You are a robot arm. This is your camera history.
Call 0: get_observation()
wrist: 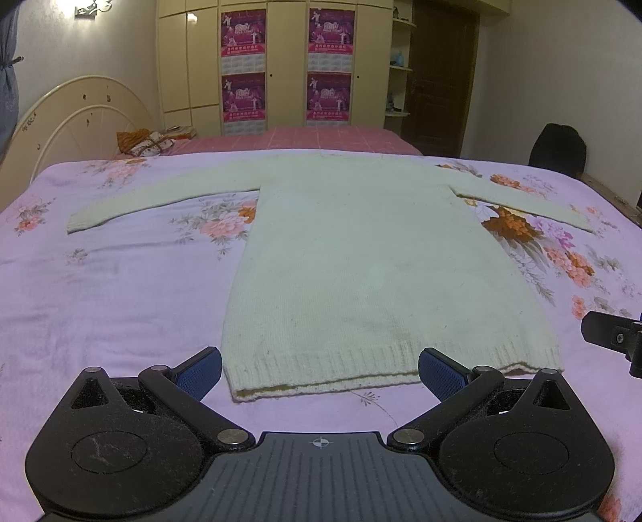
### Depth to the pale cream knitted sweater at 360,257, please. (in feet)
1.0 feet

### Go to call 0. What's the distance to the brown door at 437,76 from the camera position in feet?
8.1 feet

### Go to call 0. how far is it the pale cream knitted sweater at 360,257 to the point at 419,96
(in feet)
10.6 feet

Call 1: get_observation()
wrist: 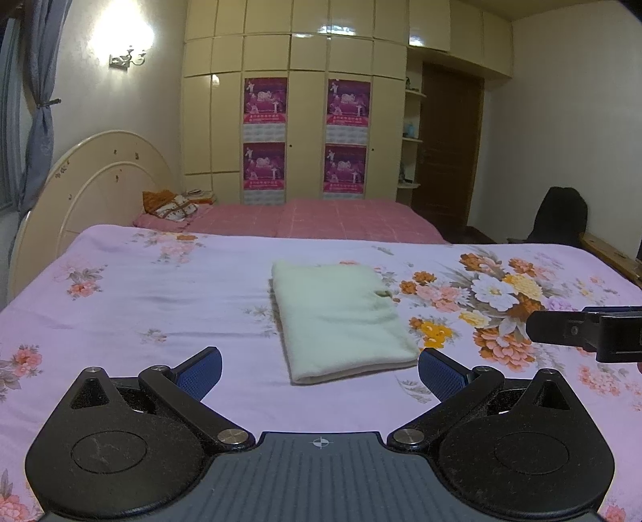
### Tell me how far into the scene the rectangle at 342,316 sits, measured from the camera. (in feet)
1.4 feet

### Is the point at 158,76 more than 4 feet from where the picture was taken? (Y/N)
Y

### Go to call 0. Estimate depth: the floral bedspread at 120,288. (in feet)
0.8 feet

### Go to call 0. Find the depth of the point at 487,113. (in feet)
8.3 feet

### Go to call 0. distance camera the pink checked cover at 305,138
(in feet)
5.9 feet

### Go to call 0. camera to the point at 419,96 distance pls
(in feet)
8.7 feet

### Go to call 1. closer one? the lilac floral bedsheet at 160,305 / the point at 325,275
the lilac floral bedsheet at 160,305

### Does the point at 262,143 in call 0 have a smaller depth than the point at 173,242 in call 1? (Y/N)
N

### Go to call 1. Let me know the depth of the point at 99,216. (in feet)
3.9 feet

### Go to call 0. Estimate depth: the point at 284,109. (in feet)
7.7 feet

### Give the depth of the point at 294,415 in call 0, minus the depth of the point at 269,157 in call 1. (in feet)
-7.4 feet

